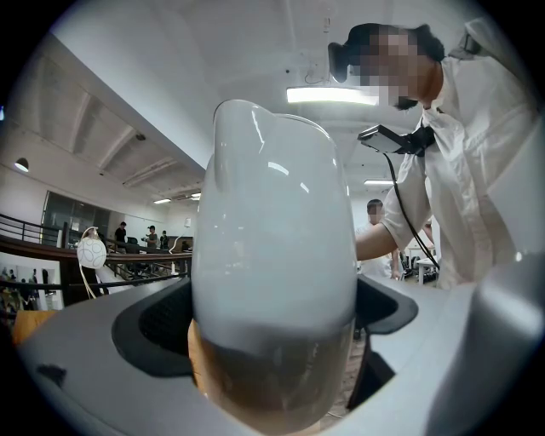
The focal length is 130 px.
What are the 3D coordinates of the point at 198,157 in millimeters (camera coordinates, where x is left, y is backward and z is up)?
(1010, -1502, 821)

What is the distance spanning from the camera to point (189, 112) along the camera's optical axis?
4.119ft

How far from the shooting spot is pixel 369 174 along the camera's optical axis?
4026mm

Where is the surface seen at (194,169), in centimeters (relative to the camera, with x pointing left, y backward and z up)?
(111.5, -158.6, 68.8)

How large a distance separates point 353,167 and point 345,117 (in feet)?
6.738

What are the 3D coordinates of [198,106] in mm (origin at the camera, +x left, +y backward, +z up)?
(1131, -1417, 1681)

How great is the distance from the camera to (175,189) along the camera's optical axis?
452.3 centimetres

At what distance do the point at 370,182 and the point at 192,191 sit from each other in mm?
6567

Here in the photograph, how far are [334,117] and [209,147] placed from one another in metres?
2.490

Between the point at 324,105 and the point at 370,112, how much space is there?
39.34 inches

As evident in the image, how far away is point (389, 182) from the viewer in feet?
12.654

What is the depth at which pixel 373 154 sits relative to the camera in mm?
3014

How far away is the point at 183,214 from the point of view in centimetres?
490.7

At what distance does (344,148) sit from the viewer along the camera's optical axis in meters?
2.972

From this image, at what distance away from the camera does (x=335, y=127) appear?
2.353 meters

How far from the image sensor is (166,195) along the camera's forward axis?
457.5cm

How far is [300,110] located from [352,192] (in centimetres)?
426.7
